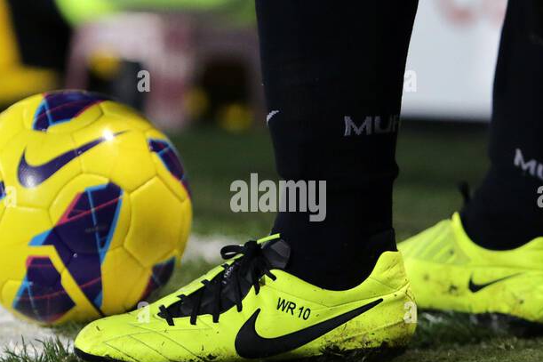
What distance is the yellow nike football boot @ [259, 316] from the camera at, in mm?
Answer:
1397
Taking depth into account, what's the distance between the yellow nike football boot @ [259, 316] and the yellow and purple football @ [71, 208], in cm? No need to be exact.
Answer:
25
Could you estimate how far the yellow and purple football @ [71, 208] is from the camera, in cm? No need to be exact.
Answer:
155
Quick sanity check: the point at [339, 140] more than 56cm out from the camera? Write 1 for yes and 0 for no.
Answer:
1
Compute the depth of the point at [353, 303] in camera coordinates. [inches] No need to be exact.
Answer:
55
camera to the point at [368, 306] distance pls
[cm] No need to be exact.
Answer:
141
